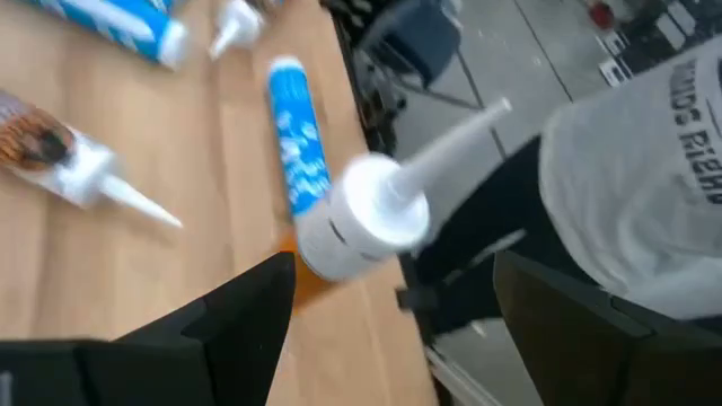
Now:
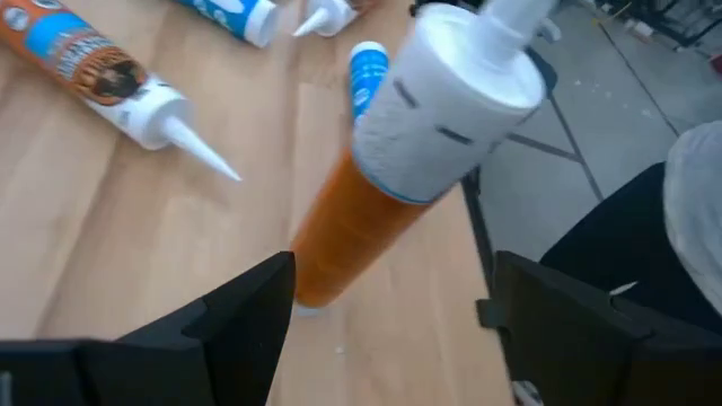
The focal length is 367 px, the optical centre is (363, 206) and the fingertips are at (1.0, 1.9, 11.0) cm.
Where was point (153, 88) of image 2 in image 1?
[85, 153]
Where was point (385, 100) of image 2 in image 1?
[322, 227]
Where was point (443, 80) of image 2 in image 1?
[363, 235]
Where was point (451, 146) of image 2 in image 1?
[369, 262]
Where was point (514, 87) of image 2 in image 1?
[407, 228]
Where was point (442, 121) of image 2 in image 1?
[363, 253]
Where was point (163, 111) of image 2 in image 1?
[97, 172]
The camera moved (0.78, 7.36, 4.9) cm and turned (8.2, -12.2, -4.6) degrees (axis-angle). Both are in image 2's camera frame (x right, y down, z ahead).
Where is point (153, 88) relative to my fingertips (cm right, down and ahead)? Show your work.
Match in image 1: (85, 153)
Lens distortion: small
With the camera's turn undone = (85, 153) rotated by (-8.2, 12.2, 4.6) degrees = (197, 193)
Parallax in y = 193 − 88 = 105 px
Pixels from centre = 193 − 206 = -13 px
Depth = (focal length × move down − pixels from centre × move ahead) / parallax = (367 × 7.36 − (-13) × 4.9) / 105 = (2701.12 − (-63.7)) / 105 = 2764.82 / 105 = 26.3 cm
Right of the camera ≈ -15.2 cm
Down from the camera ≈ -8.6 cm
Offset = (right, down, depth) − fingertips = (-15.2, -8.6, 26.3) − (1.0, 1.9, 11.0) = (-16.2, -10.5, 15.3) cm
Would the fingertips close on that exact spot? no
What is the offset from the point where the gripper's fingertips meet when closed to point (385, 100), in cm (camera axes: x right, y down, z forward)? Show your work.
Match in image 1: (322, 227)
Lens distortion: small
With the camera's turn undone = (322, 227) rotated by (-8.2, 12.2, 4.6) degrees = (397, 280)
Parallax in y = 280 − 100 = 180 px
Pixels from centre = 280 − 206 = 74 px
Depth = (focal length × move down − pixels from centre × move ahead) / parallax = (367 × 7.36 − 74 × 4.9) / 180 = (2701.12 − 362.6) / 180 = 2338.52 / 180 = 13.0 cm
Right of the camera = (x − centre x) × depth / focal length = (385 − 363) × 13.0 / 367 = 0.8 cm
Down from the camera = (y − centre y) × depth / focal length = (100 − 206) × 13.0 / 367 = -3.8 cm
Offset = (right, down, depth) − fingertips = (0.8, -3.8, 13.0) − (1.0, 1.9, 11.0) = (-0.2, -5.7, 2.0) cm
Would the fingertips close on that exact spot? no
